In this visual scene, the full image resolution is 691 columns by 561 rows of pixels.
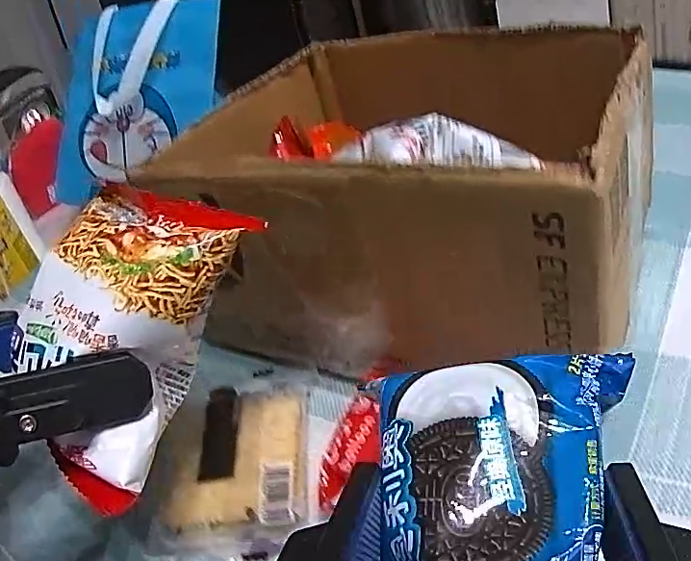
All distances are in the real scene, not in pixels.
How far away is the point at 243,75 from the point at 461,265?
258.0 cm

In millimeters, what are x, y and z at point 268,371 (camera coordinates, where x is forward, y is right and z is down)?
(293, -39, 44)

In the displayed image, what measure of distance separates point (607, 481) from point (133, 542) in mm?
218

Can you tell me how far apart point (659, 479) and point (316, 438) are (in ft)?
0.471

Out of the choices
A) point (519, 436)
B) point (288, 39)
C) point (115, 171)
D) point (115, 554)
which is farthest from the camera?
point (288, 39)

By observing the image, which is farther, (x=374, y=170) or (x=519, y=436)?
(x=374, y=170)

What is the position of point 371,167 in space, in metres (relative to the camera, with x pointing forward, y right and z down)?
(0.188, 0.007, -0.036)

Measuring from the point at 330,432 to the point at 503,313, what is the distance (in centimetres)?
10.2

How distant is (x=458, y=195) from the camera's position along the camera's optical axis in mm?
172

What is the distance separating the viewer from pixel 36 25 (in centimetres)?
295.7

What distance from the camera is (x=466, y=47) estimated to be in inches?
12.15

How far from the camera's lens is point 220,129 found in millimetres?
305

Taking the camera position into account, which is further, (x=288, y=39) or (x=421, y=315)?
(x=288, y=39)

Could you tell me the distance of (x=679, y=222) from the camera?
0.962 feet

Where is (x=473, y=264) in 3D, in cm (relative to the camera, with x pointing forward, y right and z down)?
(18.5, 4.0, -0.5)

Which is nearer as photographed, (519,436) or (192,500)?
(519,436)

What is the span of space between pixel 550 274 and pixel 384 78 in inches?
8.62

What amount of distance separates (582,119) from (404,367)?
169 mm

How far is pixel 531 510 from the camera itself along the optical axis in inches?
3.78

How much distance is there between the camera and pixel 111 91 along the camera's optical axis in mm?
689

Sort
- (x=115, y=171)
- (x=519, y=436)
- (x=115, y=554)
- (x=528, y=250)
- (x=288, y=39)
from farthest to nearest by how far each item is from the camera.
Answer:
(x=288, y=39)
(x=115, y=171)
(x=115, y=554)
(x=528, y=250)
(x=519, y=436)

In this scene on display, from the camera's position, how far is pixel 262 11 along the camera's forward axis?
7.296 feet

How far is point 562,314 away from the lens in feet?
0.587
